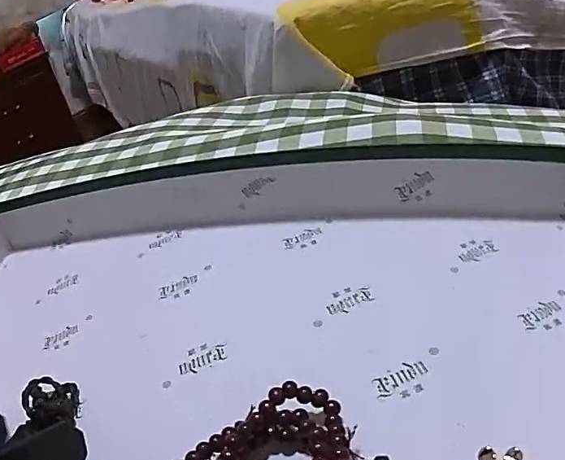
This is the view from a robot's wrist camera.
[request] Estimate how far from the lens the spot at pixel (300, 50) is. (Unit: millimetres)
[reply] The depth is 414 millimetres.
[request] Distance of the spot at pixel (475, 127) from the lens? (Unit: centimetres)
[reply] Close to 27.0 centimetres.
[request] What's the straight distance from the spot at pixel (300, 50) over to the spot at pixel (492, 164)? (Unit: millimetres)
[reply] The distance is about 258 millimetres.
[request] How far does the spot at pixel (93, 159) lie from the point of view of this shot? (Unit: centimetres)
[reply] Its depth is about 37.1 centimetres.
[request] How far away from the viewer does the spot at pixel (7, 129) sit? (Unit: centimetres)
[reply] The depth is 182.3 centimetres.
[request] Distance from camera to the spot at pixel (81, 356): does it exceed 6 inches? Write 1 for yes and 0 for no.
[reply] 1
